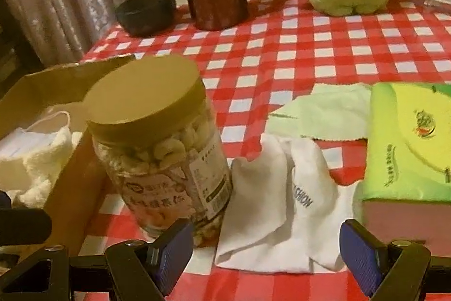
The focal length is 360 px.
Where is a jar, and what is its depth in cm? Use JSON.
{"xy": [158, 143], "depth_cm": 23.4}
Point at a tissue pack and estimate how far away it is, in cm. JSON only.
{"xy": [432, 153], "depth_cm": 21.5}
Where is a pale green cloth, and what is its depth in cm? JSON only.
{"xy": [316, 114], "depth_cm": 39.9}
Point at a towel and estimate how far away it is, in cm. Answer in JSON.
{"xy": [20, 163], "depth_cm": 30.4}
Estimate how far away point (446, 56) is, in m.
0.455
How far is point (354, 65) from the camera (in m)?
0.472
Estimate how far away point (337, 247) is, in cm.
26.6
